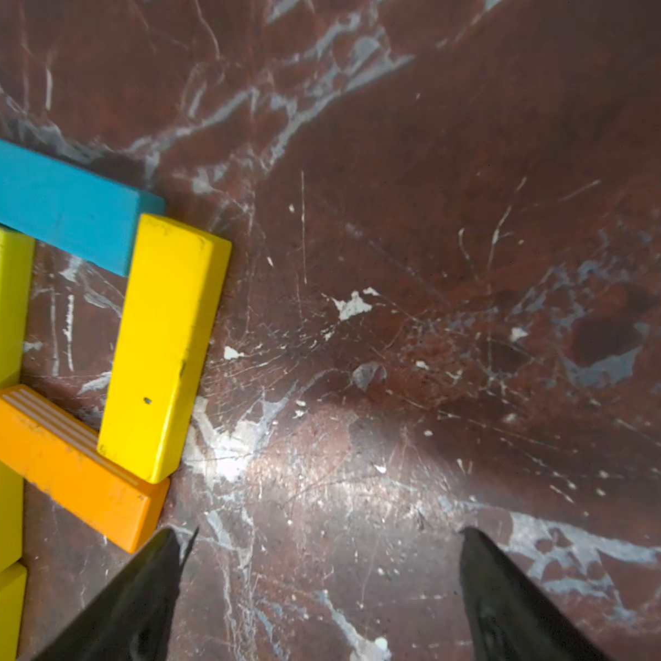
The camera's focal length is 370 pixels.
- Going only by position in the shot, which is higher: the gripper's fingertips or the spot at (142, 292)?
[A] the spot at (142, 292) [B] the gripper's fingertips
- A
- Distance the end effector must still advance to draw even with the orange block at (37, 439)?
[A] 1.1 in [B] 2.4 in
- B
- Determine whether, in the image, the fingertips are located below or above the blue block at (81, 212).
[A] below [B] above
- A
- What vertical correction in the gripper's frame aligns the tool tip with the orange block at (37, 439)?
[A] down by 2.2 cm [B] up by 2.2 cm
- A
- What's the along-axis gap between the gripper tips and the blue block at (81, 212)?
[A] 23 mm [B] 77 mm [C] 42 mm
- B
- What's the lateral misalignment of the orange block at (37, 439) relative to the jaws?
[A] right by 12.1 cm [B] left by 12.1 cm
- B
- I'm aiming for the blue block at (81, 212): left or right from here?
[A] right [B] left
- B
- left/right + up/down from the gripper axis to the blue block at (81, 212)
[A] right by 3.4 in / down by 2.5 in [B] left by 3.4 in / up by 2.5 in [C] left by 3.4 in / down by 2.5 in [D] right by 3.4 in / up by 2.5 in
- B
